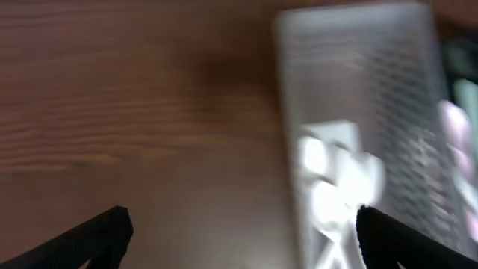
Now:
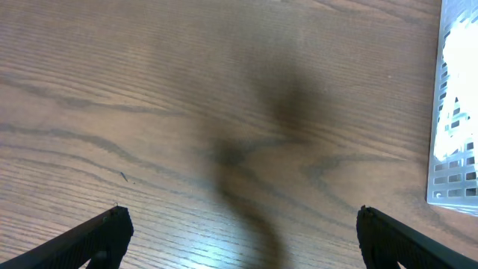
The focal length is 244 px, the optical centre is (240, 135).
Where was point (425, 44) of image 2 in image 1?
[282, 164]
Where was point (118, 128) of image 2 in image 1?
out of view
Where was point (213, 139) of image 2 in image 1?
out of view
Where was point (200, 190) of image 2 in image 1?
out of view
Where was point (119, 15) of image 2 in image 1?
out of view
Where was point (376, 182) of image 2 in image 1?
out of view
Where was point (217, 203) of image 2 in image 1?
out of view
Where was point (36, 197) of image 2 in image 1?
out of view
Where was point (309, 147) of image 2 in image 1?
out of view
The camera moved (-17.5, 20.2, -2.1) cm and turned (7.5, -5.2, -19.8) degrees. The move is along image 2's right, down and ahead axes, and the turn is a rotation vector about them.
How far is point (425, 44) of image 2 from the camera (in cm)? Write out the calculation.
In image 1: (282, 164)
Lens distortion: small
Without the rotation = (282, 164) rotated by (-7.5, 5.2, 19.8) degrees = (288, 214)
Parallax in y = 214 − 44 = 170 px
Pixels from centre = 214 − 135 = 79 px
Depth = (focal length × move down − pixels from centre × move ahead) / parallax = (244 × 20.2 − 79 × (-2.1)) / 170 = (4928.8 − (-165.9)) / 170 = 5094.7 / 170 = 30.0 cm
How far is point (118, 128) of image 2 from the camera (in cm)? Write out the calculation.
In image 1: out of view, so can't triangulate
Estimated depth ≈ 28.0 cm
